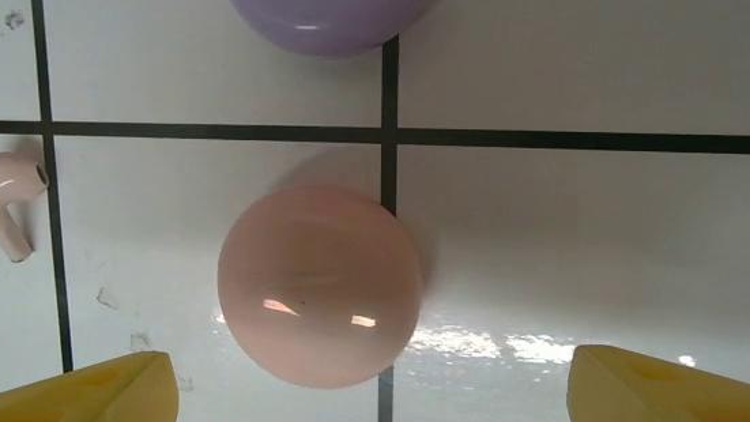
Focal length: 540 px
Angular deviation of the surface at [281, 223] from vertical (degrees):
55°
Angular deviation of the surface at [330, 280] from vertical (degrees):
79°
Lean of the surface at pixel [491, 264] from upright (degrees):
90°
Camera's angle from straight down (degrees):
17°
